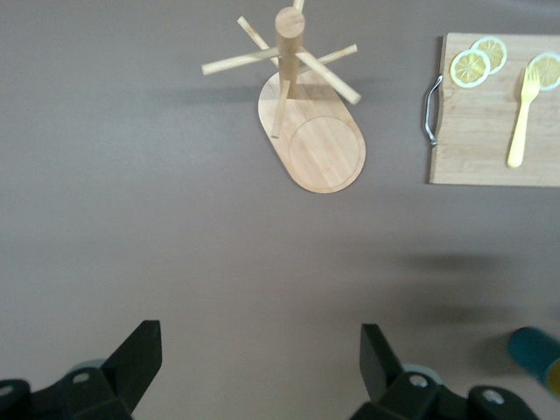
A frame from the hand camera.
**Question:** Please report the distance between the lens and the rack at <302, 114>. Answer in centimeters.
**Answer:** 56.1 cm

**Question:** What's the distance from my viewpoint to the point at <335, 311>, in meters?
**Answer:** 0.623 m

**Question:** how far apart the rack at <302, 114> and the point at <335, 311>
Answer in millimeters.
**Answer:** 355 mm

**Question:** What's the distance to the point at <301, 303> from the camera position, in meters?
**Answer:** 0.621 m

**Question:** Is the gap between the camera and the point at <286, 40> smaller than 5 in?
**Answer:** Nope

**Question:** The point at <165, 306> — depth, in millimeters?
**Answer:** 624 mm

